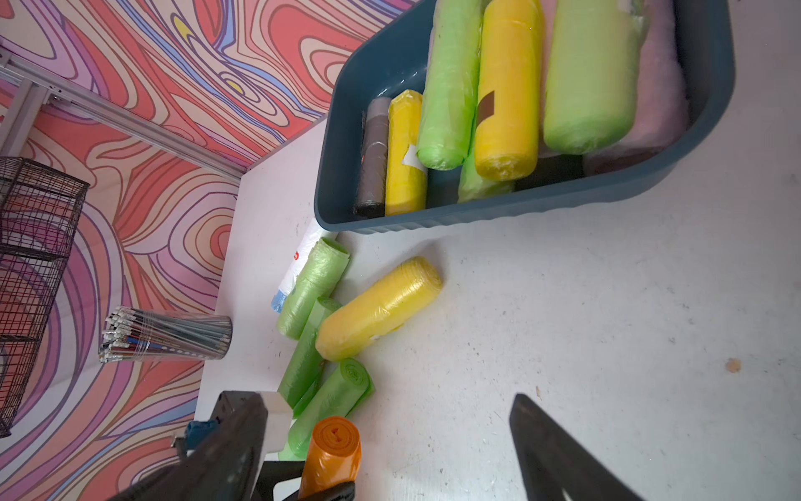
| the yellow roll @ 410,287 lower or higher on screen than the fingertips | Higher. |
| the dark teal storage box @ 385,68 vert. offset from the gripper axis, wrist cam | Up: 12.5 cm. |
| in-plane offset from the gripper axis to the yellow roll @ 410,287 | Right: 2.1 cm, then down: 6.8 cm. |
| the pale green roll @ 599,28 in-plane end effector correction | Right: 13.1 cm, then up: 12.5 cm. |
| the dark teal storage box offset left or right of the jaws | Left: 0.6 cm. |
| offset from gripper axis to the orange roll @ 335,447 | Left: 4.6 cm, then down: 16.4 cm. |
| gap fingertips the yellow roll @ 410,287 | 18.6 cm. |
